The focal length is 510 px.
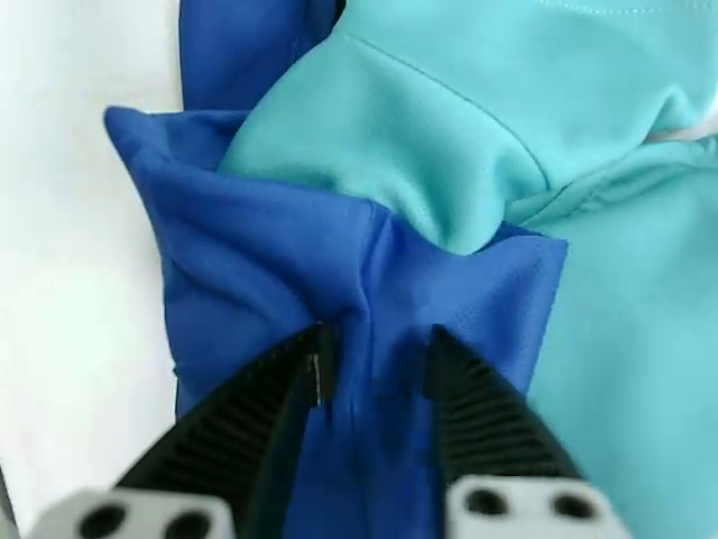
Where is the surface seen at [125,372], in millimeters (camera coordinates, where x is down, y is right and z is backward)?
(50, -102, -235)

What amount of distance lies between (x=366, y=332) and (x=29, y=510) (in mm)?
252

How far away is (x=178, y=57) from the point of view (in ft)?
0.615

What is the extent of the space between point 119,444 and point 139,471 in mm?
187

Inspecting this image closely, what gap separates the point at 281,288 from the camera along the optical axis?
14.1 cm

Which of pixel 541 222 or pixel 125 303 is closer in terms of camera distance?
pixel 541 222

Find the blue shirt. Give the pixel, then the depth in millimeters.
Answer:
(281, 292), 141 millimeters

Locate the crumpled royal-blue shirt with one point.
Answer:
(257, 259)

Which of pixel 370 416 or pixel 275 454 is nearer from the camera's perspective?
pixel 275 454

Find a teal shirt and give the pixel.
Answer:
[449,124]

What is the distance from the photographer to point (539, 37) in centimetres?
15.0

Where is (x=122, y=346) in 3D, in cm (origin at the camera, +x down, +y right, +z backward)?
(3.8, -10.1, -23.1)

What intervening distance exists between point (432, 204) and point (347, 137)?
1.22 inches

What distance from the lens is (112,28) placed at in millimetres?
193

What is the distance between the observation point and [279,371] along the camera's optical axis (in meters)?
0.113

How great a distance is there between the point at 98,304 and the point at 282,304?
5.03 inches

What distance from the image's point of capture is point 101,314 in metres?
0.229

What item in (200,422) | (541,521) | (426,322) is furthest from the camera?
(426,322)

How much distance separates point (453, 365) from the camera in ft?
0.382

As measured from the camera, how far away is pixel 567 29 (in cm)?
15.1
